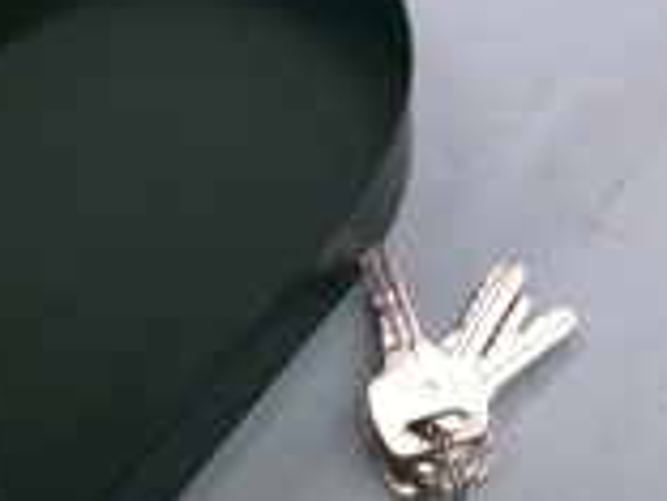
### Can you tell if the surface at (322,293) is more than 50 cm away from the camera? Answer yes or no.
no

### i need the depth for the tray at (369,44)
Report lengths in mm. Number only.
257

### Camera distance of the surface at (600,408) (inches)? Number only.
8.0

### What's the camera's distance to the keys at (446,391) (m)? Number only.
0.198

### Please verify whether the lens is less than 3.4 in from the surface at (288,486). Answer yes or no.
no

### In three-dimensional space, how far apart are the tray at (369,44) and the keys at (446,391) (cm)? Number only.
10.6

